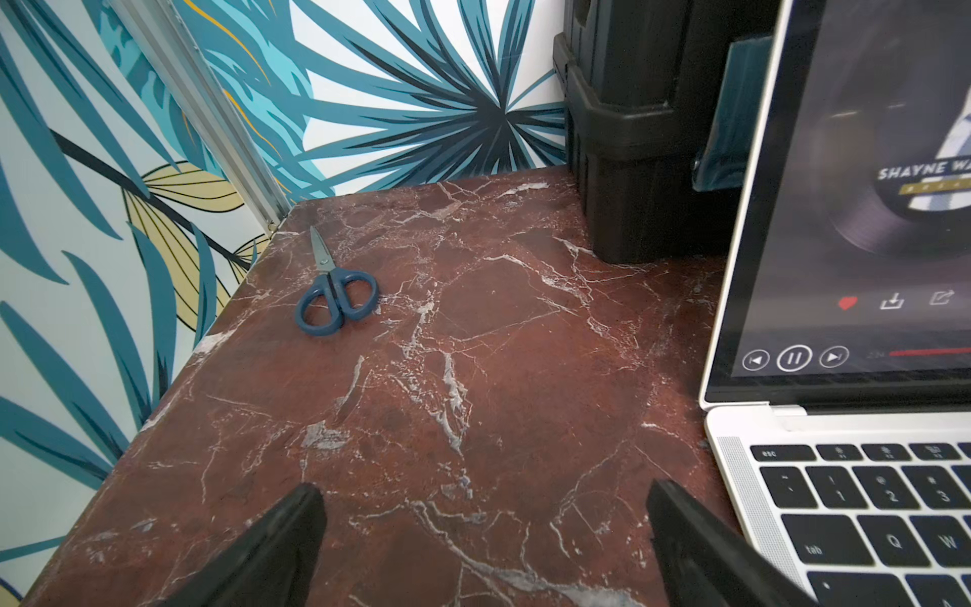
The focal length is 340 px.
sideways offset of the laptop from fingertips ... right: 17 centimeters
approach-axis distance from the jaw tips to the laptop ... 7 centimeters
